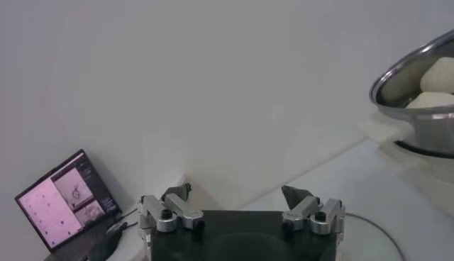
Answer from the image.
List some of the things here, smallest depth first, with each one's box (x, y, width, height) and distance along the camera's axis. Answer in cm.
silver metal bowl: [370, 30, 84, 128], 27.7 cm
white cylindrical object: [406, 92, 48, 17], 32.5 cm
white cylindrical object: [421, 57, 33, 37], 38.2 cm
black laptop: [15, 150, 106, 111], 79.7 cm

